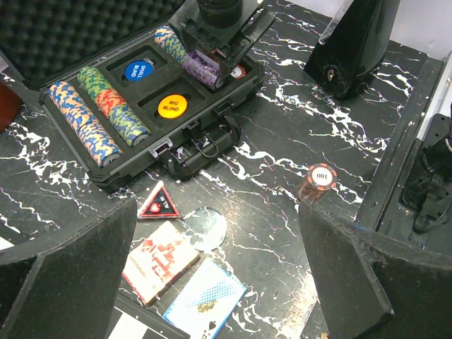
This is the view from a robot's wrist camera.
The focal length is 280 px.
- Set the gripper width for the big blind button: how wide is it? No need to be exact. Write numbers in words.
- Fifty millimetres
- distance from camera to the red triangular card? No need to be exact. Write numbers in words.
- Four hundred fifteen millimetres
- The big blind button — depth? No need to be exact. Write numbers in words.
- Four hundred fifty-five millimetres
